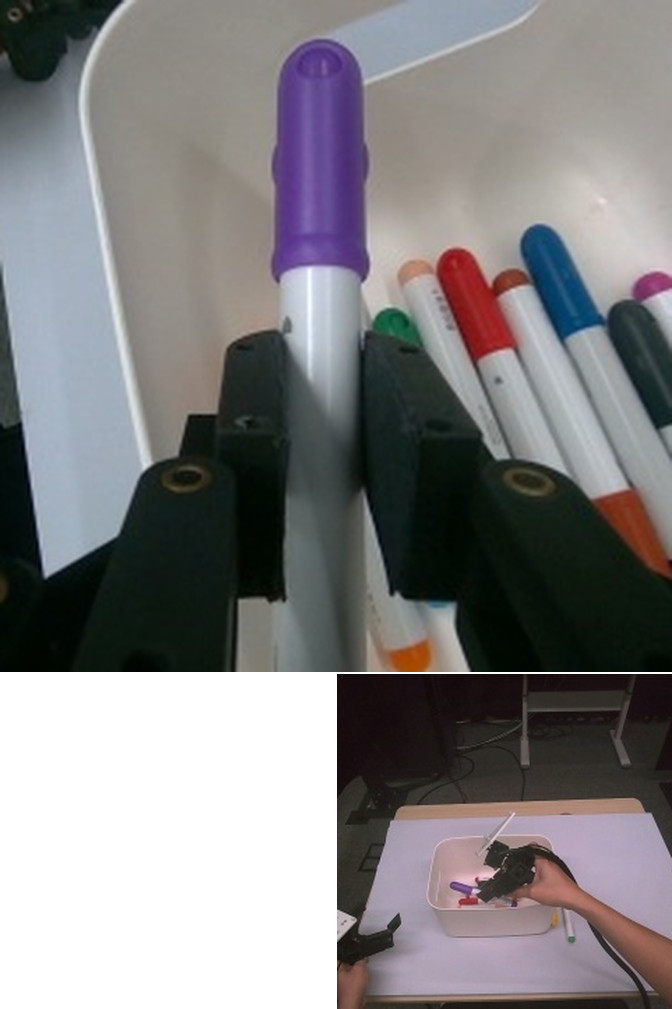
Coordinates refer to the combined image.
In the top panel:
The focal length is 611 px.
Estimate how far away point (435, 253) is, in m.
0.25
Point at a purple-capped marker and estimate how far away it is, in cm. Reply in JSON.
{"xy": [318, 211], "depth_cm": 10.7}
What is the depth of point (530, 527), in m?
0.06
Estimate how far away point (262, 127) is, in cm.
19.7
